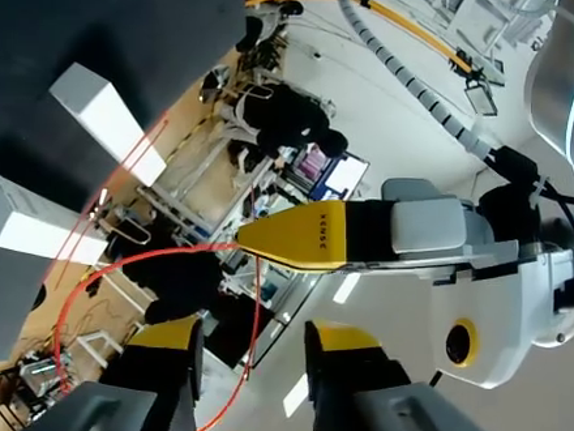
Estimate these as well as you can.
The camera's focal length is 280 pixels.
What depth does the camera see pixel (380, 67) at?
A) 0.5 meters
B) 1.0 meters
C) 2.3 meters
C)

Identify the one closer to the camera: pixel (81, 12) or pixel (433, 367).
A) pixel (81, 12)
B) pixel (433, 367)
A)

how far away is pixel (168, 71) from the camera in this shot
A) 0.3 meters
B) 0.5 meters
B)

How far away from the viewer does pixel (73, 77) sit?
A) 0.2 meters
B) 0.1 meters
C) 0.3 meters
C)

